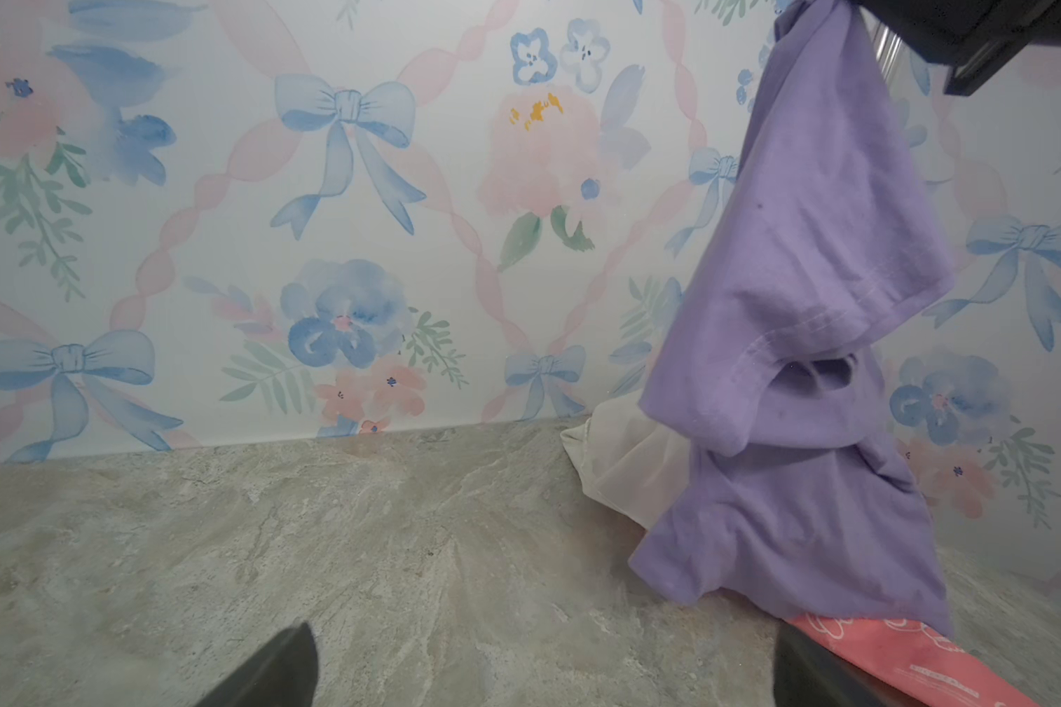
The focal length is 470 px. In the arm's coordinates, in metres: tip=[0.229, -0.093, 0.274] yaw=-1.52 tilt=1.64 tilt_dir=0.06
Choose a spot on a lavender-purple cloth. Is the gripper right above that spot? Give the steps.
Lavender-purple cloth: at (796, 523)
Where the gripper would land: below the picture
Error right in the picture ≈ 0.235 m
Error up in the picture ≈ 0.240 m
Picture right, in the arm's axes = (cos(yaw), sin(yaw)) = (cos(-1.52), sin(-1.52)) = (0.051, -0.999)
Picture up, in the arm's axes = (-sin(yaw), cos(yaw)) = (0.999, 0.051)
Move = error right · picture right + error up · picture up = 0.235 · (0.051, -0.999) + 0.240 · (0.999, 0.051) = (0.252, -0.223) m
Target = tip + move = (0.229, -0.093) + (0.252, -0.223) = (0.481, -0.316) m
Length of the move = √(0.252² + (-0.223)²) = 0.337 m
Lined up (within 0.02 m)? 0.337 ≥ 0.02, so no
